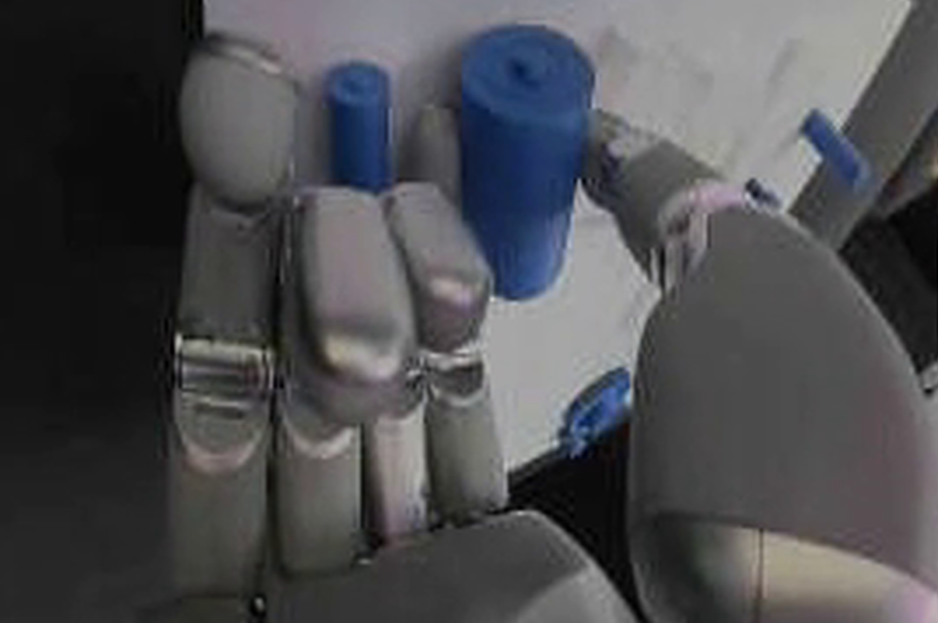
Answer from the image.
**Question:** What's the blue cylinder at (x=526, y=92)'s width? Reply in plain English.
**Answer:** The estimated width of the blue cylinder at (x=526, y=92) is 2.8 cm.

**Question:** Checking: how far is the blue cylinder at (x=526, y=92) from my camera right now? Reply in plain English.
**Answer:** The camera is separated from the blue cylinder at (x=526, y=92) by 10.4 cm.

